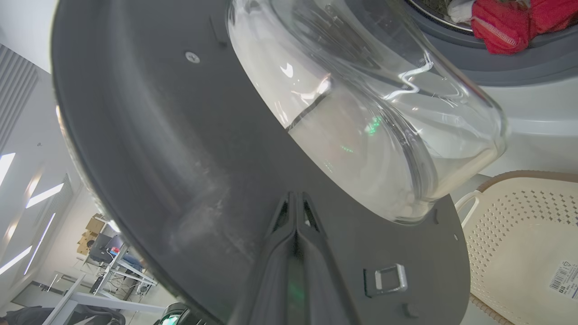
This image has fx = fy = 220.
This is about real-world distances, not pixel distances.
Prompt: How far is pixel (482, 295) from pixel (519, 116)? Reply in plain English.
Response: Best guess: 11.6 inches.

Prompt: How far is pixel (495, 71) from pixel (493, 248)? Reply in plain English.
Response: Best guess: 11.6 inches.

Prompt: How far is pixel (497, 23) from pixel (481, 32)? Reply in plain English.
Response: Best guess: 0.8 inches.

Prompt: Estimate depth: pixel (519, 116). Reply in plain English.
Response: It's roughly 11.5 inches from the lens.

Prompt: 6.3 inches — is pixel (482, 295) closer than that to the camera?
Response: No

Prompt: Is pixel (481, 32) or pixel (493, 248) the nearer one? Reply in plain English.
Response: Pretty sure it's pixel (481, 32).

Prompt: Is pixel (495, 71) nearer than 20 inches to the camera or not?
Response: Yes

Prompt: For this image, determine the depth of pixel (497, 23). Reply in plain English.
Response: It's about 11.6 inches away.

